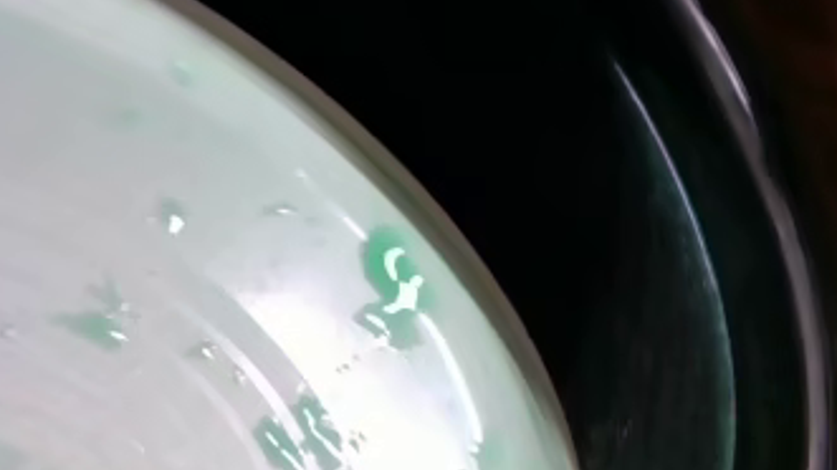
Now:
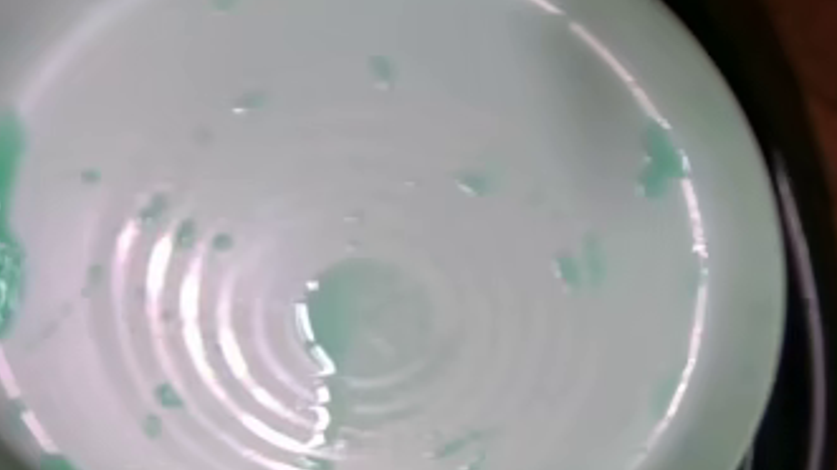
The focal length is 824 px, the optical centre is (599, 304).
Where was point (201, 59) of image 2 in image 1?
out of view
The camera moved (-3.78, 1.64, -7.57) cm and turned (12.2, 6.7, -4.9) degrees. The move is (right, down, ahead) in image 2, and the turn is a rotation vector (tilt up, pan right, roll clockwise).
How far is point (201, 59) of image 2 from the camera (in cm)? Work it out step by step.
In image 1: out of view, so can't triangulate
Estimated depth ≈ 16.1 cm
